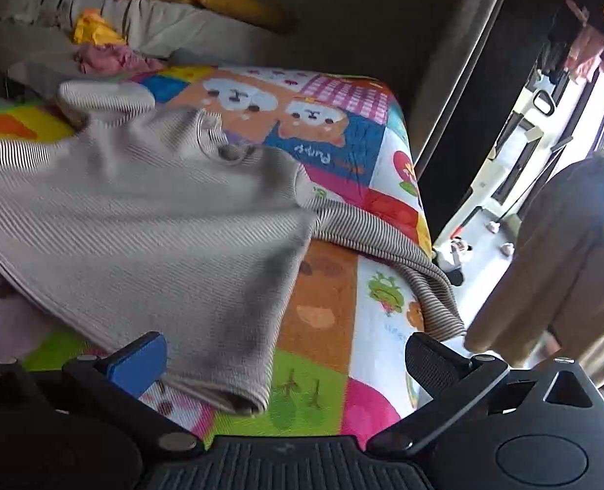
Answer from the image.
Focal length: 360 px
**Question:** Which of the spot at pixel (138, 171) and the spot at pixel (290, 60) is at the greater distance from the camera?
**Answer:** spot at pixel (290, 60)

**Question:** Give me the depth of the spot at pixel (146, 319). (in cm)
**Answer:** 22.9

**Question:** What's the range from the camera to the spot at pixel (15, 248)? (in cm)
**Answer:** 20.1

**Question:** Give an estimate of the distance between the spot at pixel (15, 248) and the spot at pixel (124, 49). (in cm)
**Answer:** 118.3

**Question:** What distance separates the spot at pixel (98, 236) from the camera? (in cm)
**Answer:** 25.6

**Question:** How far away from the viewer does the spot at pixel (259, 92) sit? (in cm)
**Answer:** 68.2

